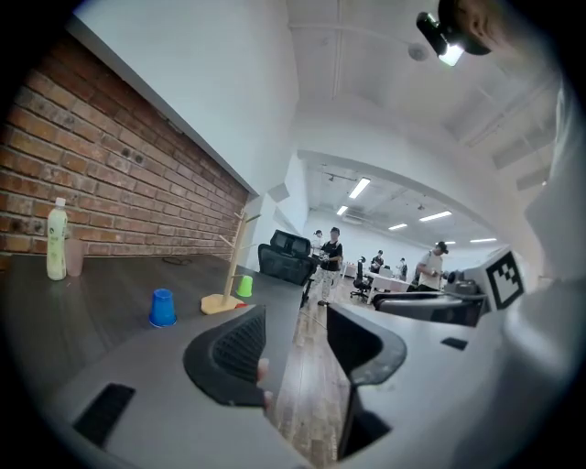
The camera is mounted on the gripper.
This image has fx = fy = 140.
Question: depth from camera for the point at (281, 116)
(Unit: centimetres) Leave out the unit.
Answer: 127.3

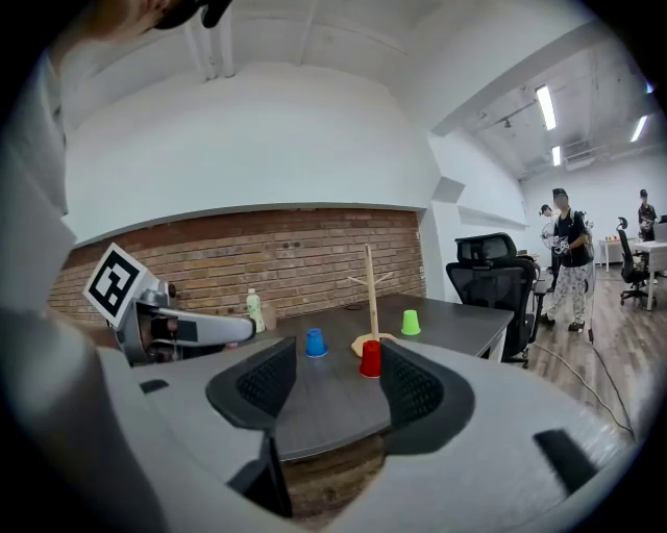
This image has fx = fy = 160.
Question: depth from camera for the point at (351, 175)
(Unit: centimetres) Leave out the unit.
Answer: 98.8

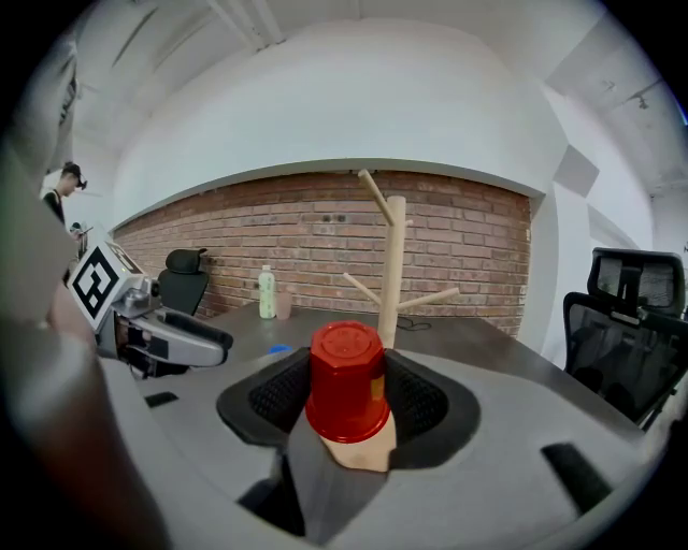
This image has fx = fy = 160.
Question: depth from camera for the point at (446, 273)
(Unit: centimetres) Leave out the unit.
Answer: 69.5

